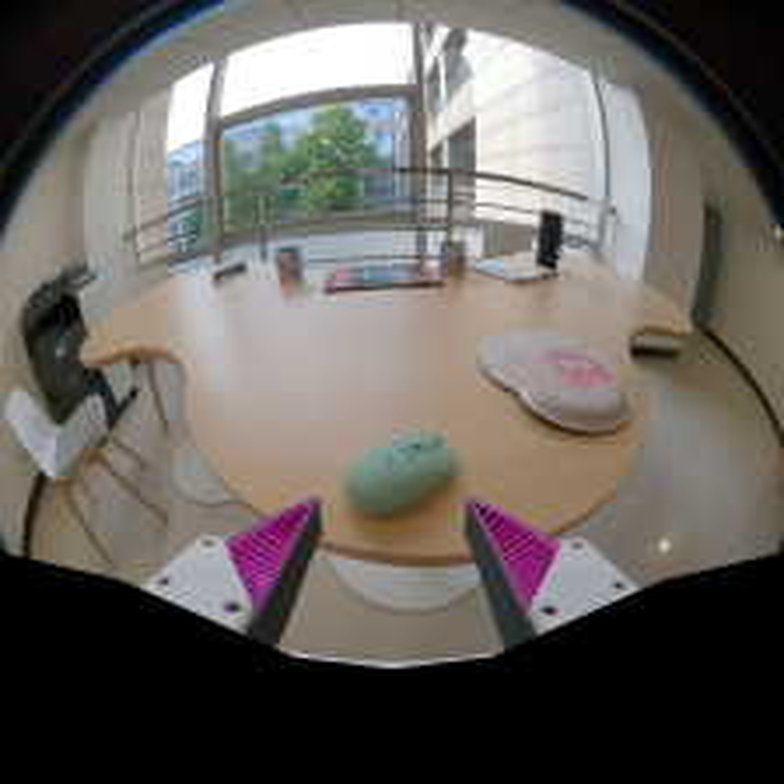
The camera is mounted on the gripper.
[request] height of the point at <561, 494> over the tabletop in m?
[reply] About 0.000 m
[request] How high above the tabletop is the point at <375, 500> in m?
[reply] About 0.020 m
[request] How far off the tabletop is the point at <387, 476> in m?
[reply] About 0.030 m
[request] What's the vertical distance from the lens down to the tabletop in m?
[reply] About 0.221 m
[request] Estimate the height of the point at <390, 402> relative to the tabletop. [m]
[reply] About 0.000 m
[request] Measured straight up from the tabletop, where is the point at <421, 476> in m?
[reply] About 0.023 m
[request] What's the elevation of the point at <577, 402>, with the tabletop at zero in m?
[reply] About 0.021 m
